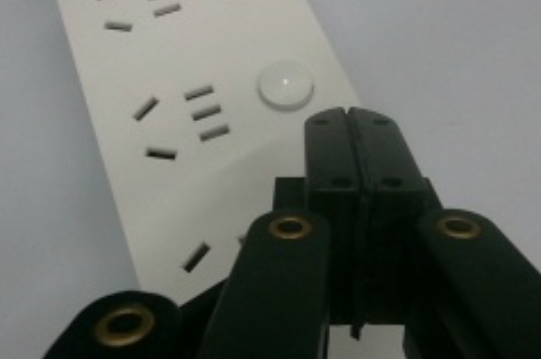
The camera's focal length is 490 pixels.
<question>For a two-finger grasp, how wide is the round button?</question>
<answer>1.4 cm</answer>
